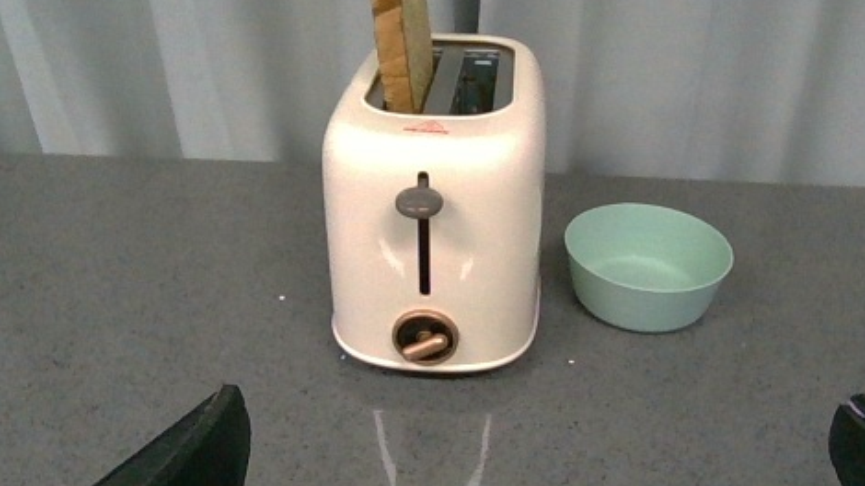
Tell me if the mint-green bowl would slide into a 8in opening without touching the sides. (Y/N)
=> Y
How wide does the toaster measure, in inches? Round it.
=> It's about 5in across.
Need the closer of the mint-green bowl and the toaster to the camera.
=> The toaster is the nearer one.
